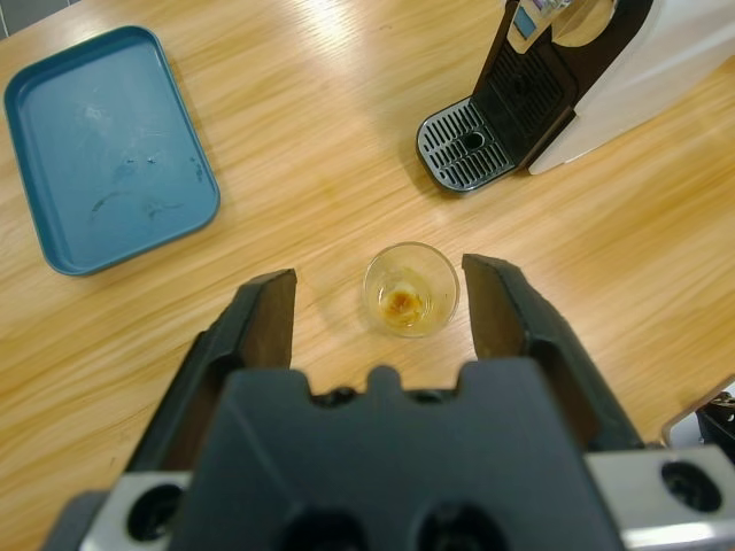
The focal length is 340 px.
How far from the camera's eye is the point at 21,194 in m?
0.33

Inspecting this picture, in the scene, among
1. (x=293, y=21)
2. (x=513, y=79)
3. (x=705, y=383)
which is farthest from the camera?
(x=293, y=21)

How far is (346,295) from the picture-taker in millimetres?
328

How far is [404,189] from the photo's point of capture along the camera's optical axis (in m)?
0.34

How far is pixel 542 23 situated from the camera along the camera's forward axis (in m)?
0.19

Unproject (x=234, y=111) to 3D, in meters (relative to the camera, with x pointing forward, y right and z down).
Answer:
(0.350, -0.145, -0.191)

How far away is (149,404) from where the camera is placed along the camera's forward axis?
0.31 metres

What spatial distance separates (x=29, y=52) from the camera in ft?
1.15

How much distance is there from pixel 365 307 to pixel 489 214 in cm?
15.7

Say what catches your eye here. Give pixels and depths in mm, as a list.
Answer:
- tumbler (410,289): 330 mm

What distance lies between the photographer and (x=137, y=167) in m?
0.34

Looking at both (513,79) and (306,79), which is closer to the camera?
(513,79)

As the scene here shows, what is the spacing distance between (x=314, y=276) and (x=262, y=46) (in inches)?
10.12

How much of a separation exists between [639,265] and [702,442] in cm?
17.9

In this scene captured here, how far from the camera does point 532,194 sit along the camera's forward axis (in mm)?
349

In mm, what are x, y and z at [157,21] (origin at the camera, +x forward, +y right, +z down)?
(362, -237, -301)

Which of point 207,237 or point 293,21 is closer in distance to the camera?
point 207,237

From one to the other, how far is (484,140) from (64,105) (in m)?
0.43
